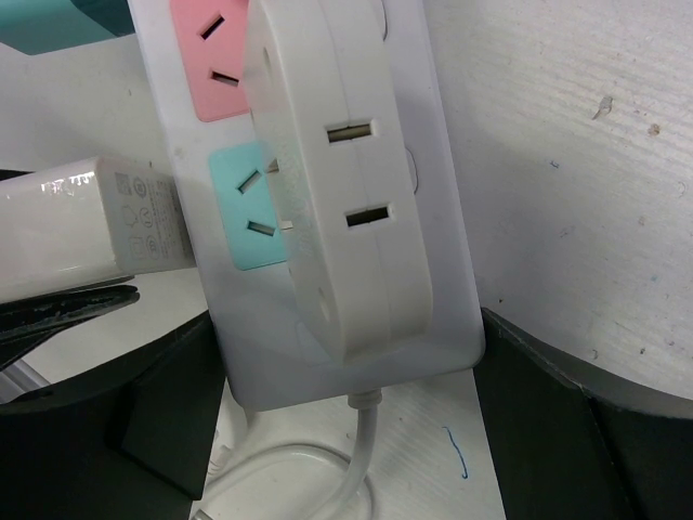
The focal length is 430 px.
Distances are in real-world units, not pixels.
Prompt: How far from the spot at pixel 364,186 is the spot at pixel 139,102?
Response: 0.166 metres

Prompt: depth from camera for the spot at pixel 139,102
Response: 0.193 metres

Prompt: Determine whether the spot at pixel 240,118 or the spot at pixel 68,340 is closer to the camera.
Response: The spot at pixel 240,118

Prompt: Distance from camera to the spot at pixel 539,72: does it exceed 0.067 metres? Write 1 for yes and 0 for no.
Response: 1

Prompt: What depth would a depth sensor at the camera report for the spot at pixel 485,371?
Response: 0.129 metres

Prompt: How far into the scene is the spot at pixel 396,491, counting from the camera?
Response: 0.187 metres

Prompt: How far is the spot at pixel 68,340 located from the spot at pixel 539,72?
Response: 0.286 metres

